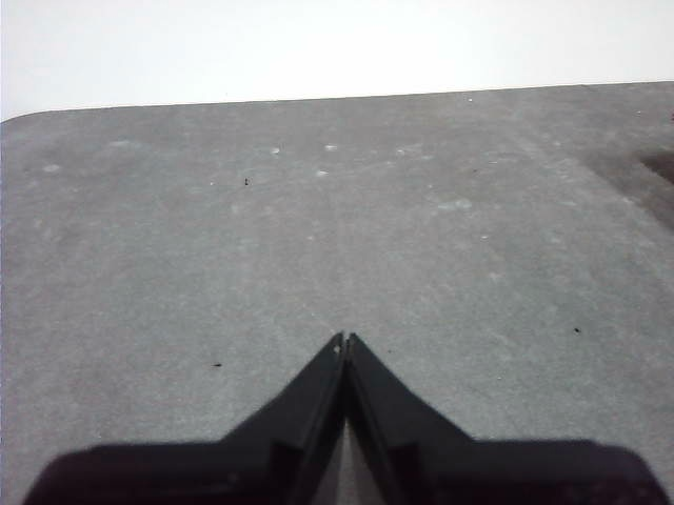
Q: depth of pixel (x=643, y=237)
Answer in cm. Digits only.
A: 38.3
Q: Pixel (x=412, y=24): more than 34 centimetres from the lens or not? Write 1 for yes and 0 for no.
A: 1
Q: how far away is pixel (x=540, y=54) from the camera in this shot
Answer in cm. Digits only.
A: 71.2
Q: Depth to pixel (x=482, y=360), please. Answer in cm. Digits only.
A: 27.7
